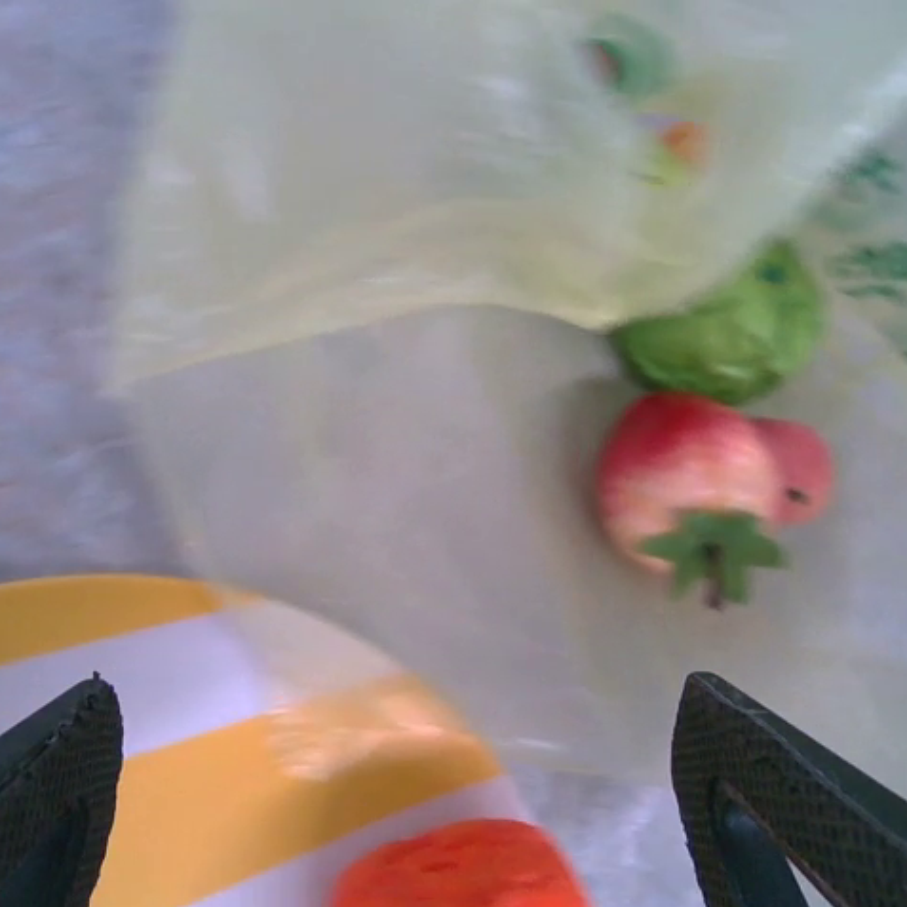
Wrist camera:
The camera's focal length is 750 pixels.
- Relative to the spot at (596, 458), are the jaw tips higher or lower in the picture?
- Lower
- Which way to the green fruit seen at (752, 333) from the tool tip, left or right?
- Right
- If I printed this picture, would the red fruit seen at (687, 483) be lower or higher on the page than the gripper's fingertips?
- Higher
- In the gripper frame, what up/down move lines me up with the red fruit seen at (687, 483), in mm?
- Down by 42 mm
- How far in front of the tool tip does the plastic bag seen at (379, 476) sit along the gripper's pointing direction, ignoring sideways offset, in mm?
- 141 mm
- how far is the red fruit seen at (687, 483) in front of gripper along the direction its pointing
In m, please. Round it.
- 0.14 m
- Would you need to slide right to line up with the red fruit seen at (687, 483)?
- Yes
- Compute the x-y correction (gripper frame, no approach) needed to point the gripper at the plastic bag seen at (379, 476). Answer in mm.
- Left by 5 mm, then down by 42 mm
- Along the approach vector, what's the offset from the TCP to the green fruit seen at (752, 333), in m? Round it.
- 0.18 m
